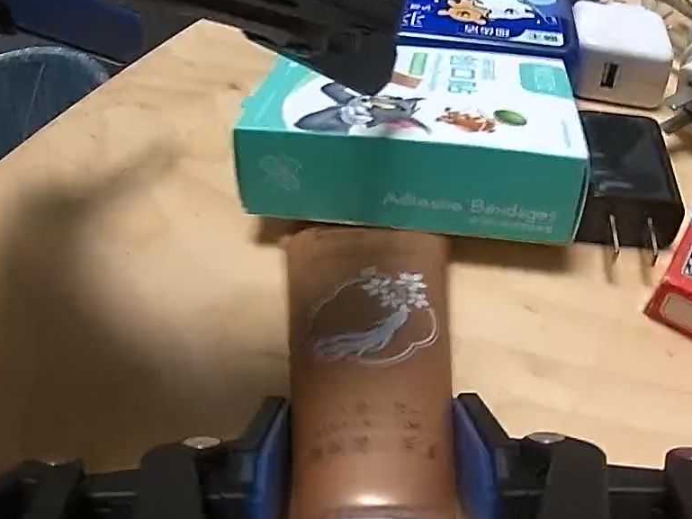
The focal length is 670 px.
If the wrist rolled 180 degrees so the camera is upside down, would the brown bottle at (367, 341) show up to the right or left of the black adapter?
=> right
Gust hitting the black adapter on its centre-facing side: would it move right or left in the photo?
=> right
